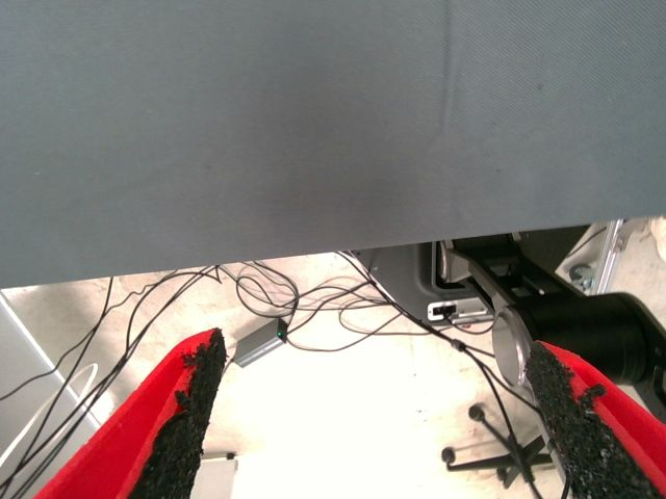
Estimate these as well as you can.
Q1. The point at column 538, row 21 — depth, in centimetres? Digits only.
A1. 18.6

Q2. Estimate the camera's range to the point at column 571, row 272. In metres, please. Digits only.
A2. 1.347

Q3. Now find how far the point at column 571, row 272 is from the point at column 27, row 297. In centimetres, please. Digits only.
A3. 182.6

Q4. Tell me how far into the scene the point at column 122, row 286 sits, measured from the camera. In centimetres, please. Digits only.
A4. 133.0

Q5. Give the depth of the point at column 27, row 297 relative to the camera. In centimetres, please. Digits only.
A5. 134.1

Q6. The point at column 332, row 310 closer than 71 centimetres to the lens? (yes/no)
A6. no

